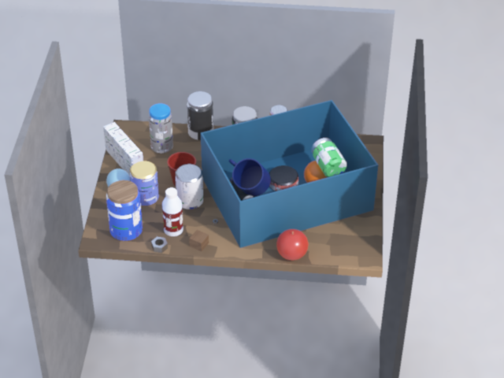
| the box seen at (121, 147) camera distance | 3.3 meters |
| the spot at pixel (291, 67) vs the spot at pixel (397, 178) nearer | The spot at pixel (291, 67) |
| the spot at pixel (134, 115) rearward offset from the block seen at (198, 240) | 0.7 meters |
